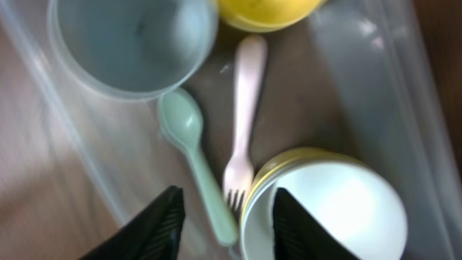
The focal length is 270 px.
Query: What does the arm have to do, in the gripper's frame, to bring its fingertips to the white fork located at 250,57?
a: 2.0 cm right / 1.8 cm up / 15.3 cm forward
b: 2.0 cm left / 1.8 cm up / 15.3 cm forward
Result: a: 2.0 cm right / 1.8 cm up / 15.3 cm forward
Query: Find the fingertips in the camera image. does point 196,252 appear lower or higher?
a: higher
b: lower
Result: b: lower
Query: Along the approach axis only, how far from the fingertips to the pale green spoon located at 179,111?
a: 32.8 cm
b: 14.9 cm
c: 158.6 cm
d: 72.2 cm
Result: b: 14.9 cm
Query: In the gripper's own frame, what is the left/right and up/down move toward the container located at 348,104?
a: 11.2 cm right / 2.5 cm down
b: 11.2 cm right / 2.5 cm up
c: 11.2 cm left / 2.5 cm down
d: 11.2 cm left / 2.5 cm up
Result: a: 11.2 cm right / 2.5 cm down
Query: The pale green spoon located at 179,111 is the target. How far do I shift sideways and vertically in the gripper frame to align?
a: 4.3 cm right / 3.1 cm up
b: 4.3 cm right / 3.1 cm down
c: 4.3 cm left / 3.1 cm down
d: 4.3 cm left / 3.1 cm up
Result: c: 4.3 cm left / 3.1 cm down
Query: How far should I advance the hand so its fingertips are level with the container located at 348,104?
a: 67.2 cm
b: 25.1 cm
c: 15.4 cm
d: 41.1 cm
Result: c: 15.4 cm
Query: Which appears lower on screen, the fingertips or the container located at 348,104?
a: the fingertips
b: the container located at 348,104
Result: a: the fingertips
